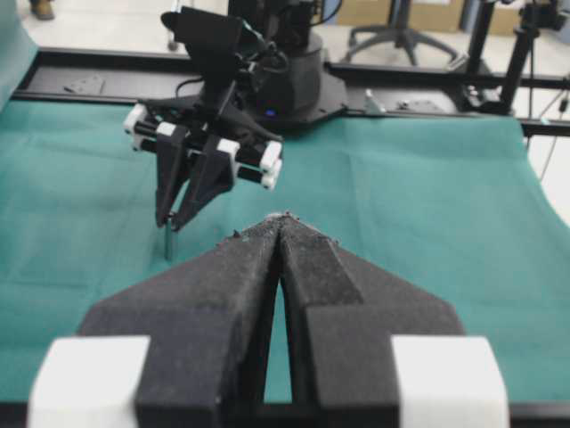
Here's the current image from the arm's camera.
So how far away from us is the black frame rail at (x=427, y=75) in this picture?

87.7 cm from the camera.

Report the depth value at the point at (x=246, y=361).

Maybe 7.2 cm.

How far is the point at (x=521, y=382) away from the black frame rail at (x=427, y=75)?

Straight line: 56.4 cm.

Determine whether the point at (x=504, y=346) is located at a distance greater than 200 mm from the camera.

Yep

